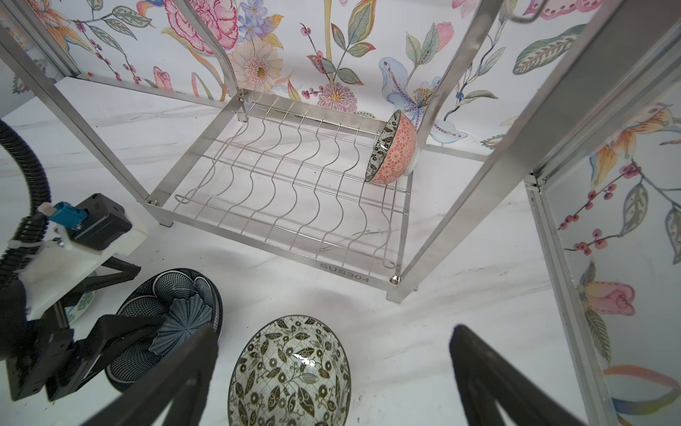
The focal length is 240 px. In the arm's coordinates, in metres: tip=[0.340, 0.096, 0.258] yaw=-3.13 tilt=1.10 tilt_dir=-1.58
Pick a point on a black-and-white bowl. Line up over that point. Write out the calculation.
Black-and-white bowl: pixel (291, 376)
Going straight down, the gripper lands at: (322, 368)
Offset right in the picture ≈ -0.035 m
Offset up in the picture ≈ -0.006 m
Picture right, in the arm's axes = (cos(yaw), sin(yaw)) = (cos(-3.13), sin(-3.13)) = (-1.000, -0.012)
Picture up, in the arm's axes = (-sin(yaw), cos(yaw)) = (0.012, -1.000)
Move = offset right * picture right + offset up * picture up = -0.035 * (-1.000, -0.012) + (-0.006) * (0.012, -1.000) = (0.035, 0.006) m
Goal = tip + move = (0.340, 0.096) + (0.035, 0.006) = (0.375, 0.102) m
Distance to move = sqrt(0.035^2 + 0.006^2) = 0.036 m
Lined up before the move (within 0.02 m)? 0.036 >= 0.02, so no
